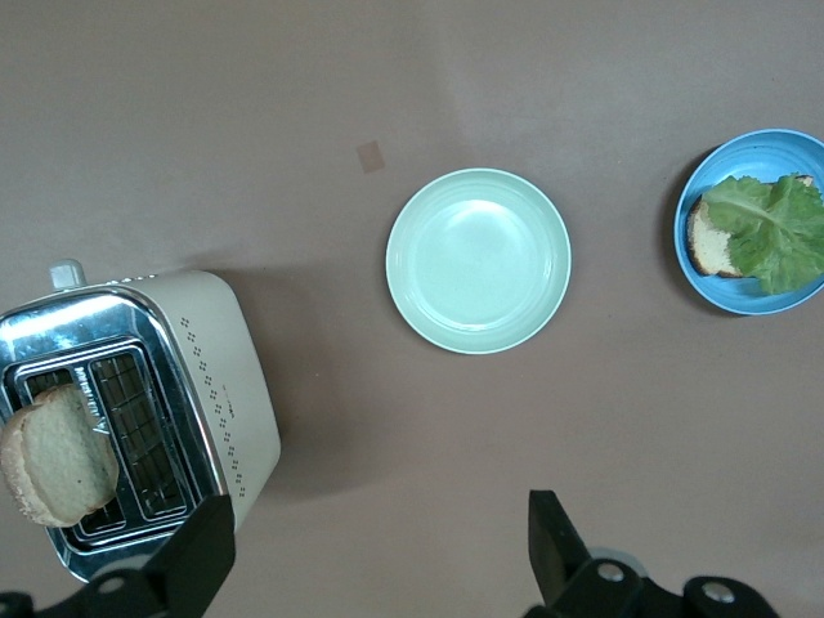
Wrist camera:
[request] More than 10 cm wide: is that true of the plate at (479,254)?
[reply] Yep.
[request] What's the distance from my viewpoint to the green lettuce leaf (centimeters)?
[reply] 52.0
[request] In terms of distance to the camera, which is greater: the plate at (479,254) or the toaster?
[reply] plate
